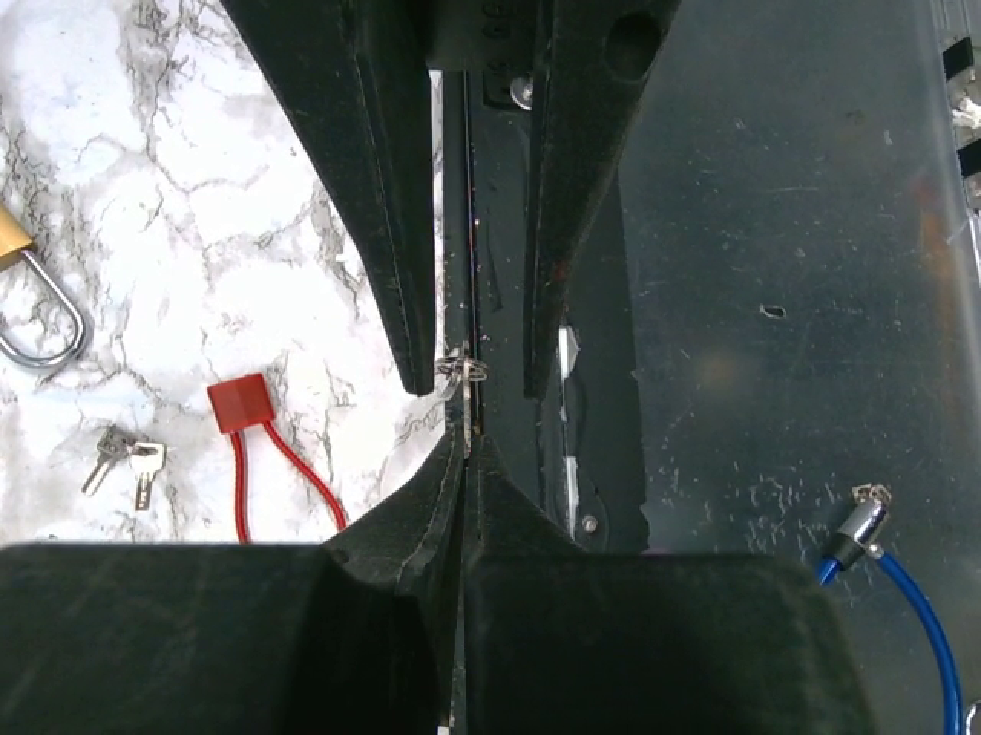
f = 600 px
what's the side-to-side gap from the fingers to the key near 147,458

204 millimeters left

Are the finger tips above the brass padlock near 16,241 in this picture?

no

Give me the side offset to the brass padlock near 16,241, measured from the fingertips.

278 millimeters left

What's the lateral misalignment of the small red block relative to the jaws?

150 millimeters left

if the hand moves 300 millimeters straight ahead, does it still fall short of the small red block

no

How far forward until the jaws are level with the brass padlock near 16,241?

206 millimeters

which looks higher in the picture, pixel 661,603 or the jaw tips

the jaw tips

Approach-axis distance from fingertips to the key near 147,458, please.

112 millimeters

